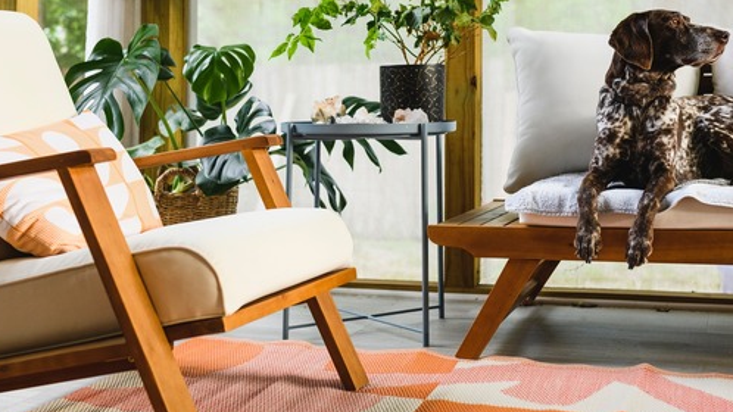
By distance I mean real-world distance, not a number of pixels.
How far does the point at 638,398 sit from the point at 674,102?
91 cm

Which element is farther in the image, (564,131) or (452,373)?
(564,131)

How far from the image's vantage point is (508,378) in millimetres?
2494

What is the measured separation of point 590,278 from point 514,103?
0.69 m

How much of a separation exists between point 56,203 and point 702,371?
1.63 metres

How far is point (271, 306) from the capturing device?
193 centimetres

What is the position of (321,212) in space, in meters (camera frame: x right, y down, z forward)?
(-0.10, 0.01, 2.23)

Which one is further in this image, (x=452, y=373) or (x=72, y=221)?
(x=452, y=373)

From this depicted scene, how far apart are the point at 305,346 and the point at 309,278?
0.79 m

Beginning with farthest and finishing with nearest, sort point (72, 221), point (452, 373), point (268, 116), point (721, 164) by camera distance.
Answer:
point (268, 116), point (721, 164), point (452, 373), point (72, 221)

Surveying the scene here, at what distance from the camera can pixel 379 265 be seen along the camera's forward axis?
13.0 feet

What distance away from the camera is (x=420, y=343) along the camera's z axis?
299 cm

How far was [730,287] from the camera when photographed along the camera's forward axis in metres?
3.63

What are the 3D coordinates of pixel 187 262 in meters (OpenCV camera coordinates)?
(-0.30, 0.10, 1.74)

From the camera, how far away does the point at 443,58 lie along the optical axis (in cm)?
385

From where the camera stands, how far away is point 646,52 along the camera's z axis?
2.74 metres

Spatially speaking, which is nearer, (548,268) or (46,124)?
(46,124)

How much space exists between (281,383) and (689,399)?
924 millimetres

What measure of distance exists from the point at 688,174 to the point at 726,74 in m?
0.45

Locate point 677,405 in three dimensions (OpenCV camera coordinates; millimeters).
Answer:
(670, 430, 2275)

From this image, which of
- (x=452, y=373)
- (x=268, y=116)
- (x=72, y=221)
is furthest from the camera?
(x=268, y=116)

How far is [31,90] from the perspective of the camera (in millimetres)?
2464

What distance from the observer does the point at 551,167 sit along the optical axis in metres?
3.21
